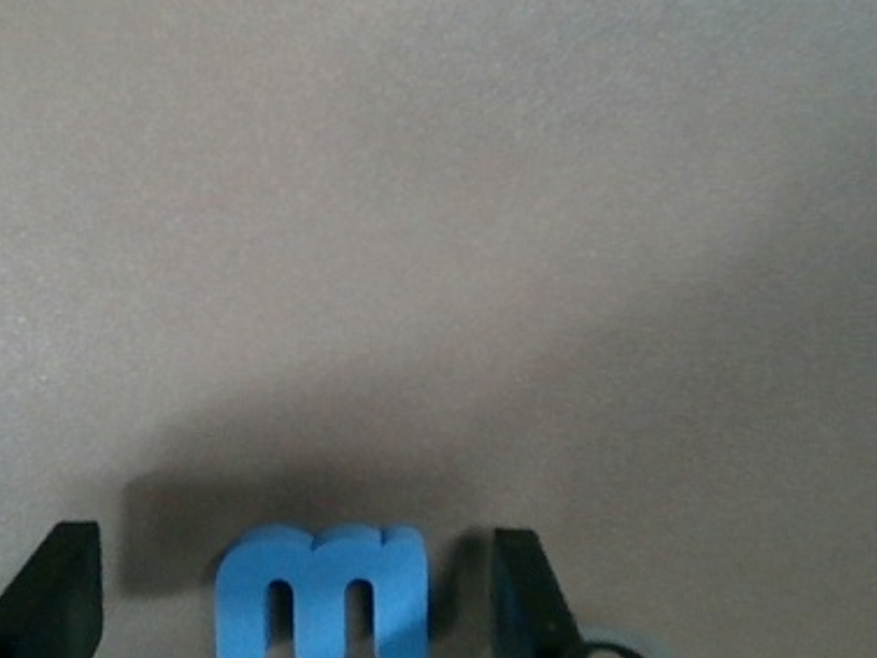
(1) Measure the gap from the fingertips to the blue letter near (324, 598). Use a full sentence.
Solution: The distance separating the blue letter near (324, 598) from the fingertips is 0.015 meters.
